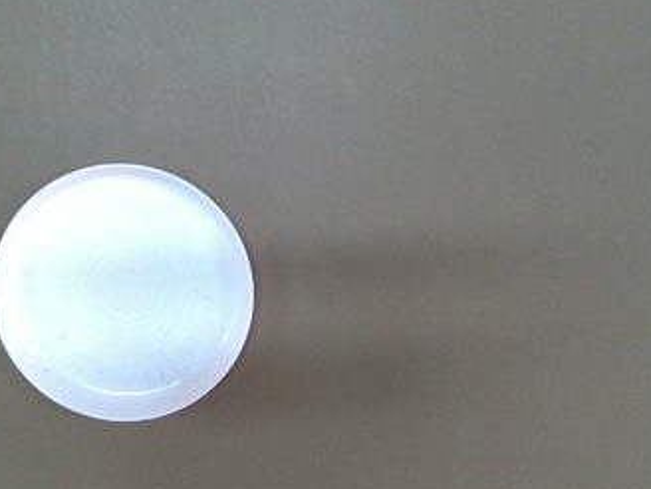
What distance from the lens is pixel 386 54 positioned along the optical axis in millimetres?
549

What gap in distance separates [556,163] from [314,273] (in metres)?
0.189

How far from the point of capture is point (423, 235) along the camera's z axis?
56.6 cm

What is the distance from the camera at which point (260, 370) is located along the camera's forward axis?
1.851 feet

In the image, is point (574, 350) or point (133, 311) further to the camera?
point (574, 350)

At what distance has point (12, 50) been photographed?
519mm

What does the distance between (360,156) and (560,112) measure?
0.145m

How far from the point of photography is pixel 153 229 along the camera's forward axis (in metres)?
0.538

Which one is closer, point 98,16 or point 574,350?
point 98,16

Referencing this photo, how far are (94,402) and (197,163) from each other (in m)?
0.189

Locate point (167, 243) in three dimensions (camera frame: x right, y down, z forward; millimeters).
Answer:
(-113, -1, 540)

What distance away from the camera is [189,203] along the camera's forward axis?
53.4 cm

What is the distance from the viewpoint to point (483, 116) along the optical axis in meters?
0.561

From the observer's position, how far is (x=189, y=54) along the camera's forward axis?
1.750 feet

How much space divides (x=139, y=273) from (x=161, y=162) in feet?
0.266

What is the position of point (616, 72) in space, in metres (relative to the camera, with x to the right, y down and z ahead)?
(0.202, -0.120, 0.568)

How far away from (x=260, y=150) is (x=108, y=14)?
0.142 meters

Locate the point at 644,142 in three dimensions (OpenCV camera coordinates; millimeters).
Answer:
(224, -72, 576)

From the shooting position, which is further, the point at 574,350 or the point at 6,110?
the point at 574,350

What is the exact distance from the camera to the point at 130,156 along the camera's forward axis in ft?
1.760

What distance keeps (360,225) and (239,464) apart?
0.199 meters
